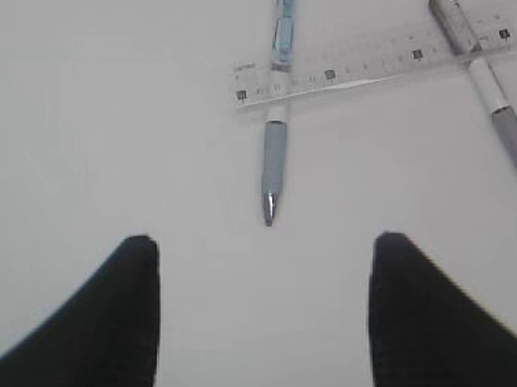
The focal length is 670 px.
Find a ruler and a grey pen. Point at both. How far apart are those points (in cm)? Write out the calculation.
Ruler: pixel (362, 59), depth ≈ 37.4 cm
Grey pen: pixel (450, 17), depth ≈ 38.4 cm
Difference across the image ≈ 5.7 cm
Depth difference = 38.4 - 37.4 = 1.0 cm
Straight-line distance = √(difference across the image² + depth difference²) = √(5.7² + 1.0²) = 5.8 cm
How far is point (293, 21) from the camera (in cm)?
39.7
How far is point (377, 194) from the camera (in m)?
0.36
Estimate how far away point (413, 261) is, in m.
0.10
